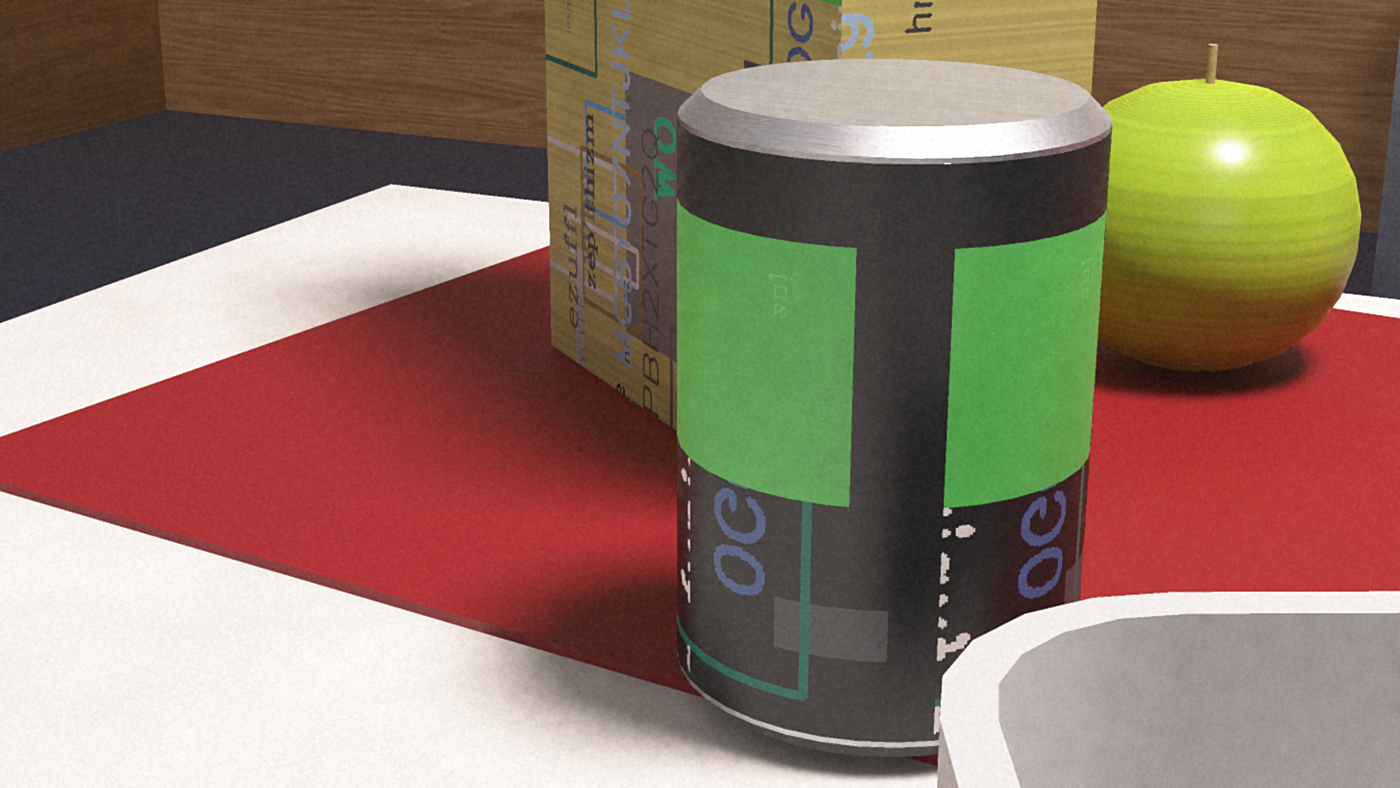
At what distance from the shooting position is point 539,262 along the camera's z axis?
2.198 feet

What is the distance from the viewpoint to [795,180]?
1.058ft

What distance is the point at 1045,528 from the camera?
0.347 meters

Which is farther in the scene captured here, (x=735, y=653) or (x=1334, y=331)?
(x=1334, y=331)

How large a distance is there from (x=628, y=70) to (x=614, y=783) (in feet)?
0.706

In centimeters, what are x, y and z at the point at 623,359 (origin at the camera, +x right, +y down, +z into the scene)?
(-2.0, -0.9, 53.5)

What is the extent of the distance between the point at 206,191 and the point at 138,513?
3.848 m

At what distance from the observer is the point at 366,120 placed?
478.8 centimetres

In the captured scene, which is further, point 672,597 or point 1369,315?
point 1369,315

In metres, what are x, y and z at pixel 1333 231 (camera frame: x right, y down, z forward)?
(0.163, -0.042, 0.527)

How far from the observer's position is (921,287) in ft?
1.060

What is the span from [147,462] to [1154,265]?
256 millimetres

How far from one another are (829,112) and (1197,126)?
0.223 metres

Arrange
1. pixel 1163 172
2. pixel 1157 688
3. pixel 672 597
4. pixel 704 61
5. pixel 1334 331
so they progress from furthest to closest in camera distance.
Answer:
1. pixel 1334 331
2. pixel 1163 172
3. pixel 704 61
4. pixel 672 597
5. pixel 1157 688

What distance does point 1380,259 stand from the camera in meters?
3.090

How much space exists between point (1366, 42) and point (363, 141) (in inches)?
86.07

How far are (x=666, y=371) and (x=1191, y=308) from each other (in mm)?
136

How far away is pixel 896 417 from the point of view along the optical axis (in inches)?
13.00

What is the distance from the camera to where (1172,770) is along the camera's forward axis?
0.967 ft

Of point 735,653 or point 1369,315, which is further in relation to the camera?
point 1369,315

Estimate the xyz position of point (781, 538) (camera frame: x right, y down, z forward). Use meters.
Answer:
(0.014, 0.024, 0.343)

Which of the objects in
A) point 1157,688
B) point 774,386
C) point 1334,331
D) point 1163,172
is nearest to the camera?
point 1157,688

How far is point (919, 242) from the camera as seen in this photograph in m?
0.321
